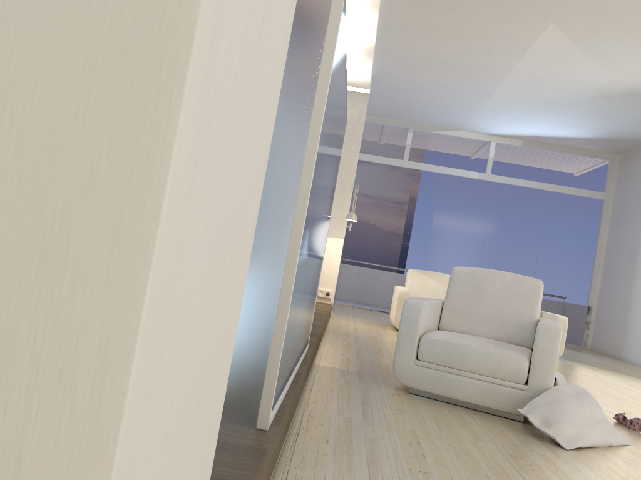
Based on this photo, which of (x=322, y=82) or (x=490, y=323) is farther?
(x=490, y=323)

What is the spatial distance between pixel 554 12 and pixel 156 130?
6.17 metres

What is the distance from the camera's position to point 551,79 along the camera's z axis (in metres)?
7.25

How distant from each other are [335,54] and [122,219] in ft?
5.09

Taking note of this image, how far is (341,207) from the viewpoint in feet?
25.5

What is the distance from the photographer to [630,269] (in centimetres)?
903

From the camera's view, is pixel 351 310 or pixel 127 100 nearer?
pixel 127 100

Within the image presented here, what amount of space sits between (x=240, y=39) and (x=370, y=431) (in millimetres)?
2218

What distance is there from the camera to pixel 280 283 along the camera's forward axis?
5.56 ft

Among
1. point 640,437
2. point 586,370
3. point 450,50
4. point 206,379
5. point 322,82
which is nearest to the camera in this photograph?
point 206,379

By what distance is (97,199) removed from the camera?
368mm

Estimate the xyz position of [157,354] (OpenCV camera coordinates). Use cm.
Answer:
(-12, 8, 40)

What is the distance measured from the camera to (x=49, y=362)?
365 mm

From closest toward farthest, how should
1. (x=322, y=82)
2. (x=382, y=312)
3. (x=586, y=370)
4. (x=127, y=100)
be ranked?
1. (x=127, y=100)
2. (x=322, y=82)
3. (x=586, y=370)
4. (x=382, y=312)

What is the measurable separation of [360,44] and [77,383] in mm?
6448

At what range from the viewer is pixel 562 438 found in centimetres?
277

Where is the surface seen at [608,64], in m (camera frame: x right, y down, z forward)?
(3.38, -2.07, 6.51)

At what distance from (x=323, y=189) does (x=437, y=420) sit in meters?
1.39

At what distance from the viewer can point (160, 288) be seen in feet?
1.27

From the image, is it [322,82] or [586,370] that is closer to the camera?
[322,82]

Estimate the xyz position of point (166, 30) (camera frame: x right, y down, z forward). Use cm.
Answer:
(-10, -14, 37)

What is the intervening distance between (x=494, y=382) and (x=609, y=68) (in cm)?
510

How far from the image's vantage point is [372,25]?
5.80 meters
